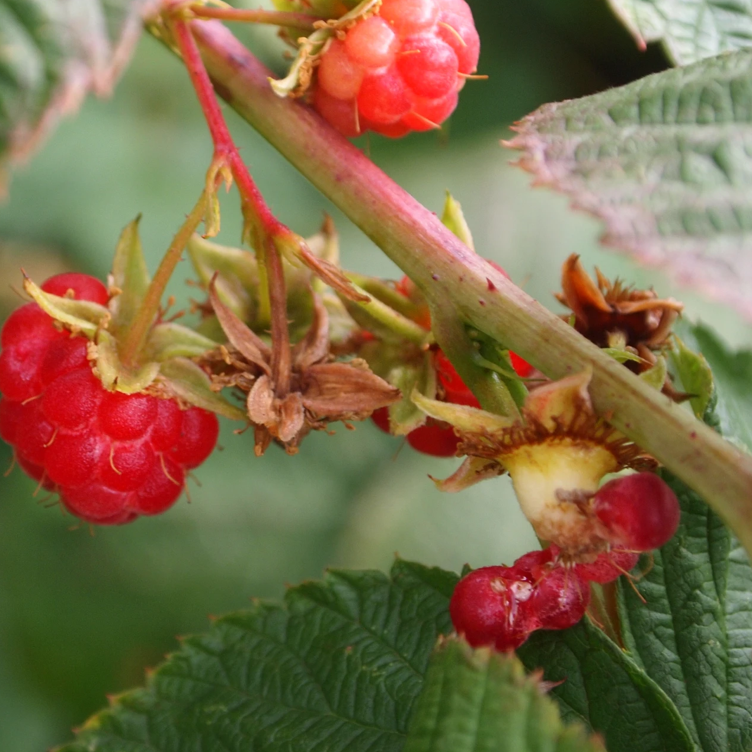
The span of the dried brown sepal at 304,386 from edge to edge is 1.2 cm.
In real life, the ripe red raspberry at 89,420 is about 1.6 cm long.
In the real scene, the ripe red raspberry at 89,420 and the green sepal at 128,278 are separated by 1.0 cm, point to point.
